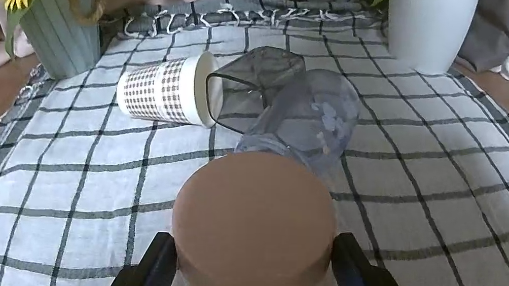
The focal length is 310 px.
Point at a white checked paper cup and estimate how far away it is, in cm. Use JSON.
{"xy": [165, 90], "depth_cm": 27.0}
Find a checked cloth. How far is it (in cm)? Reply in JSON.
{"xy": [449, 198], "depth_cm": 23.5}
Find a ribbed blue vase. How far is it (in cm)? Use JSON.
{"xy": [61, 35], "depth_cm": 35.2}
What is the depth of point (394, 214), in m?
0.227
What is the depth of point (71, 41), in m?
0.371
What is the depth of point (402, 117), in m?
0.320
